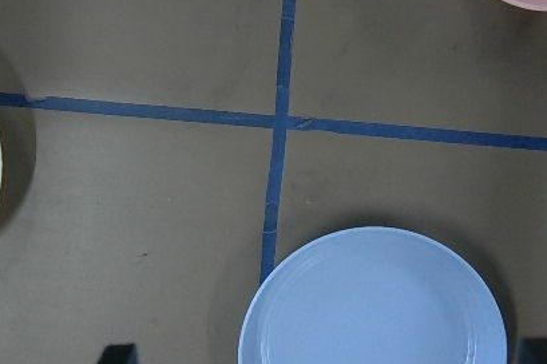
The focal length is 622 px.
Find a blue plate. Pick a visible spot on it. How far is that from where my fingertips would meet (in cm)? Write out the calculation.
Where the fingertips would meet: at (323, 354), depth ≈ 16.0 cm
Blue plate: at (374, 342), depth ≈ 48.2 cm
Forward = object depth - fingertip depth = 48.2 - 16.0 = 32.2 cm
Right of the fingertips ≈ 6.2 cm
Down from the fingertips ≈ 10.6 cm
Total distance = sqrt(forward^2 + right^2 + down^2) = sqrt(32.2^2 + 6.2^2 + 10.6^2) = 34.5 cm
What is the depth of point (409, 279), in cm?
47.6
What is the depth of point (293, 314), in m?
0.478
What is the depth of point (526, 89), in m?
0.466
